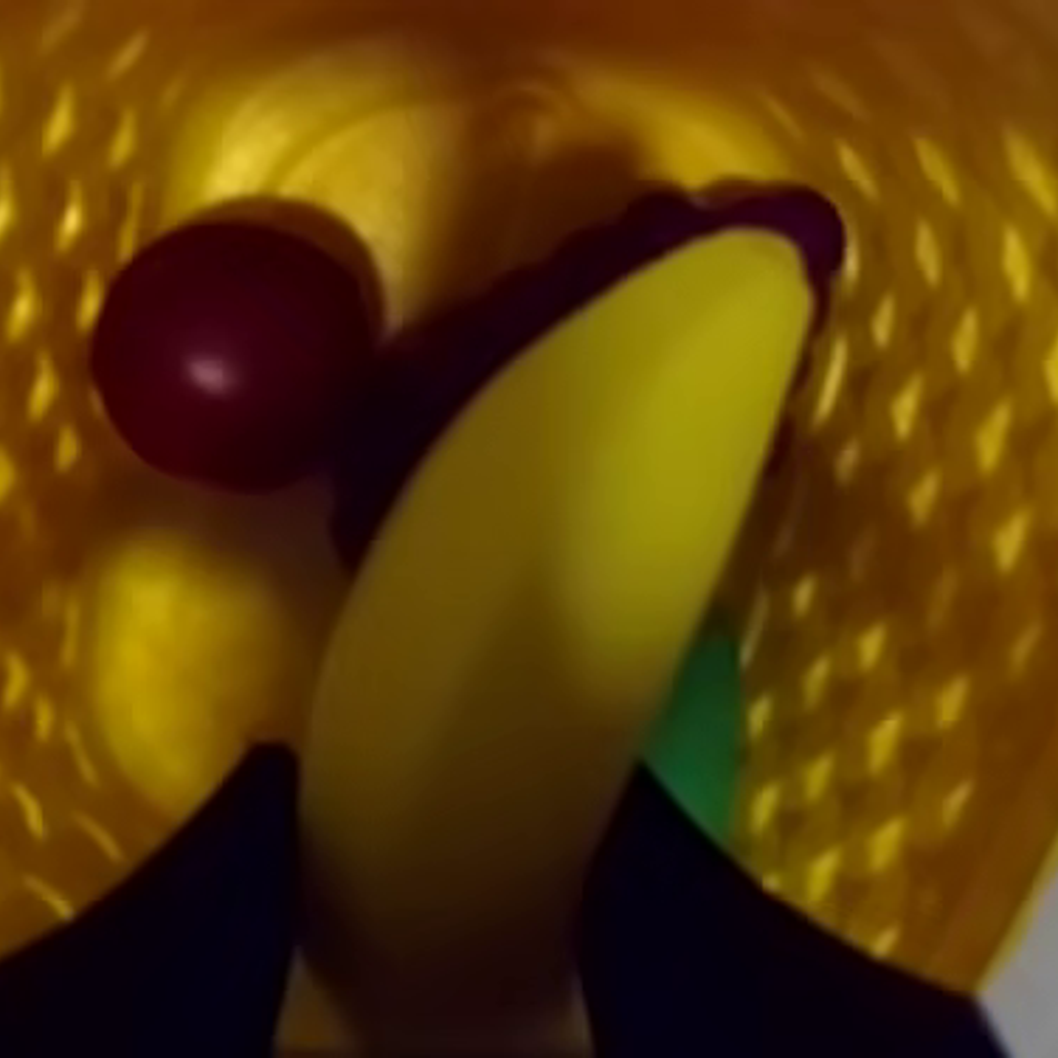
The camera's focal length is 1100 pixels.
What would you say the width of the small red fruit is? I need it in cm. ~4.1 centimetres
Tell me the distance from the viewpoint to the small red fruit. I need it in cm. ~16.1 centimetres
